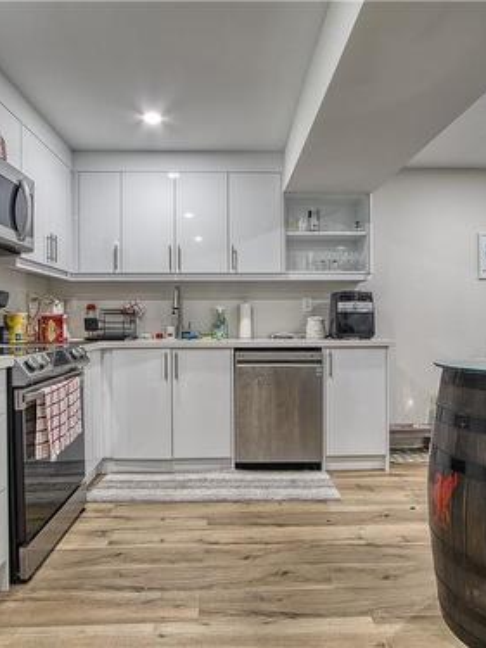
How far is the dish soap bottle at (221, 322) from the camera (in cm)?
354.9
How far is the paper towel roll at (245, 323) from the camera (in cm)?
350.6
